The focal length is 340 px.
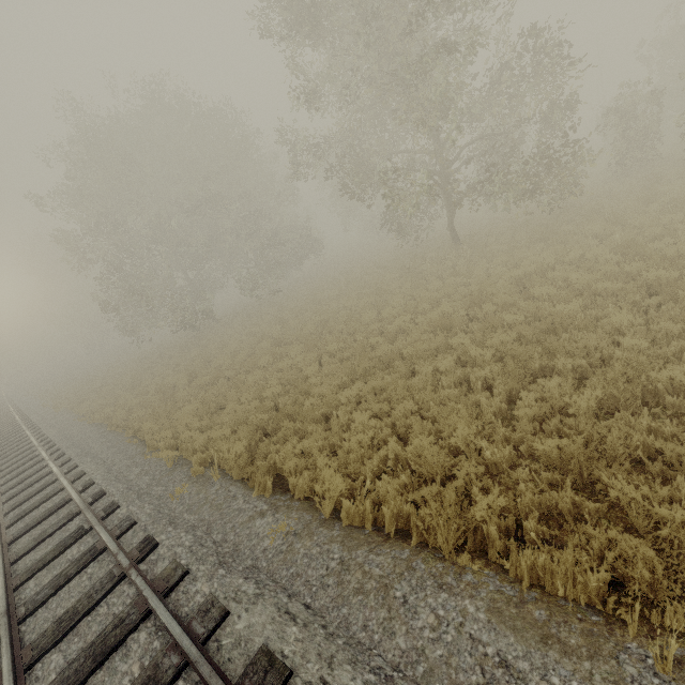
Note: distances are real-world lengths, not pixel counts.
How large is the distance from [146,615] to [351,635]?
298cm

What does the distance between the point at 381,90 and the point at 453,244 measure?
26.5 ft

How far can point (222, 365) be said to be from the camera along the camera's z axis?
55.4 feet

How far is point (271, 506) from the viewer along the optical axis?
19.2 ft

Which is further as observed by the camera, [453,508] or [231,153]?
[231,153]

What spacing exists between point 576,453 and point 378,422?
346 centimetres

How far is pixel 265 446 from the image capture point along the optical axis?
8398mm

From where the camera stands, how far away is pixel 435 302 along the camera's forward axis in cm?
1227

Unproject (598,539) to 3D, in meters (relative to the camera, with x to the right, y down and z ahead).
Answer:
(2.64, 2.04, 3.53)

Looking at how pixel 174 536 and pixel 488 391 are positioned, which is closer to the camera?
pixel 174 536

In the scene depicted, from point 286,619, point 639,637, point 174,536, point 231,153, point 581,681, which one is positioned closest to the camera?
point 581,681

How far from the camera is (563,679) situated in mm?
2674

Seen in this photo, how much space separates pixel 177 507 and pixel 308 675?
4.74 m

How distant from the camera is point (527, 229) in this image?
1564 cm

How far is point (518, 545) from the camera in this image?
4.20m

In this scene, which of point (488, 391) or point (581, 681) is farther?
point (488, 391)

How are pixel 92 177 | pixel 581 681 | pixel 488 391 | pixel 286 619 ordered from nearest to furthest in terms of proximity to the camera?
pixel 581 681 → pixel 286 619 → pixel 488 391 → pixel 92 177

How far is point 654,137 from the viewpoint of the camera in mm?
16562

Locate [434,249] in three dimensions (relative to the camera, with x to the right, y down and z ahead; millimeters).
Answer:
(5164, -5225, 19328)

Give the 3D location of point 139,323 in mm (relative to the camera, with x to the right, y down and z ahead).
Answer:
(-16174, -1494, 27312)
